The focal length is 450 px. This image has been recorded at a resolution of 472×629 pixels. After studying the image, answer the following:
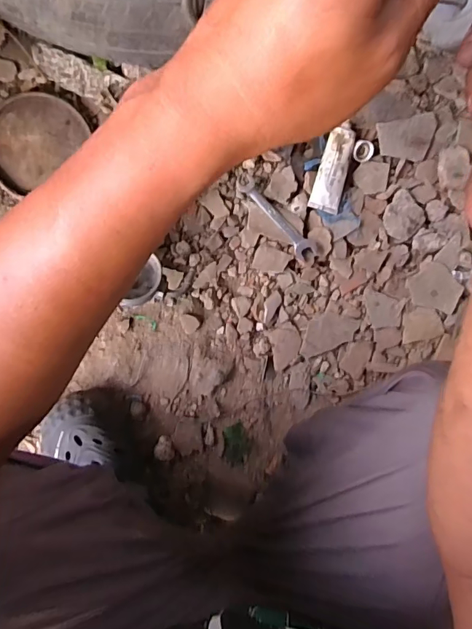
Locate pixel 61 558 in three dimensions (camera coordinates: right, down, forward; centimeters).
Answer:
(-11.3, 15.8, 29.0)

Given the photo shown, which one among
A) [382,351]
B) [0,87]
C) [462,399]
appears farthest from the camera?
[382,351]

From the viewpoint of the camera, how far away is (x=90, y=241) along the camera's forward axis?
0.170 m

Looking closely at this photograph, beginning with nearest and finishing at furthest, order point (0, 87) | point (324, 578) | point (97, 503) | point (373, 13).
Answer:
point (373, 13)
point (97, 503)
point (324, 578)
point (0, 87)

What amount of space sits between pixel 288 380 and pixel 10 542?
47.3cm

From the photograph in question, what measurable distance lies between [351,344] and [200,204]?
0.310 meters

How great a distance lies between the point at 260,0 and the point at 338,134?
0.518 m

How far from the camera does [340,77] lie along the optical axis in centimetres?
15.5

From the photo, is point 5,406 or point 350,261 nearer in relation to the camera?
point 5,406

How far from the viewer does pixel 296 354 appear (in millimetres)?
673

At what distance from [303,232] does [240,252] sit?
0.322 ft

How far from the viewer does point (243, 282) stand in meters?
0.660

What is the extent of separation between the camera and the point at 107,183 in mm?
165

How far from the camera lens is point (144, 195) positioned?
0.167 meters

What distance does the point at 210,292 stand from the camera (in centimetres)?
65.0

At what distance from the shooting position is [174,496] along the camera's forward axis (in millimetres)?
666

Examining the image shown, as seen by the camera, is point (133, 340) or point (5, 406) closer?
point (5, 406)

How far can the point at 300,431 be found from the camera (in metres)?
0.399

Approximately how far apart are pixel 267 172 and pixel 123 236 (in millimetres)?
515

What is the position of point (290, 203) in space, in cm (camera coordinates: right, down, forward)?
(7.9, -16.1, 64.8)

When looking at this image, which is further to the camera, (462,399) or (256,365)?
(256,365)

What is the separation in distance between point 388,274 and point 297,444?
1.224ft

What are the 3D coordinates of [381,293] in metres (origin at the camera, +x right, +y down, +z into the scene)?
(0.222, -0.032, 0.686)
